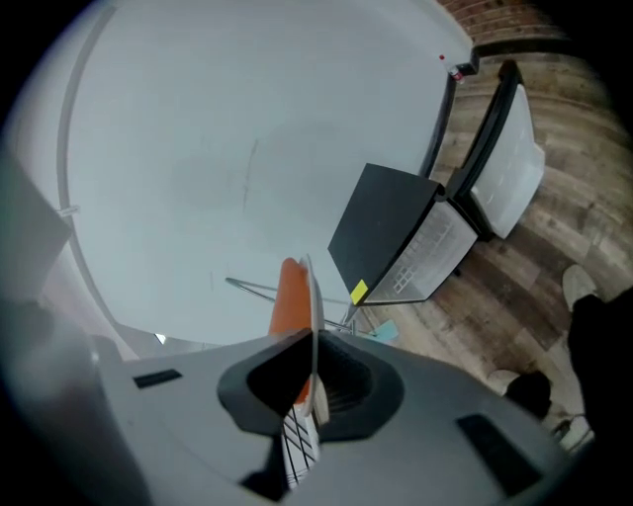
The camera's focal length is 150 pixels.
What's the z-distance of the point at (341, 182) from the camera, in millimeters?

about 615 millimeters

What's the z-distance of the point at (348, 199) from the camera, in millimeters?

about 663 millimeters

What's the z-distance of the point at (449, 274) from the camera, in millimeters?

about 550 millimeters

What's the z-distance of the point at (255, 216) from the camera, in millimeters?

about 607 millimeters

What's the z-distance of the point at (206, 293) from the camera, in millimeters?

about 730 millimeters

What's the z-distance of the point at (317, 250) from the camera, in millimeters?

about 768 millimeters

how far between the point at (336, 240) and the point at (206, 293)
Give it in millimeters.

about 778 millimeters

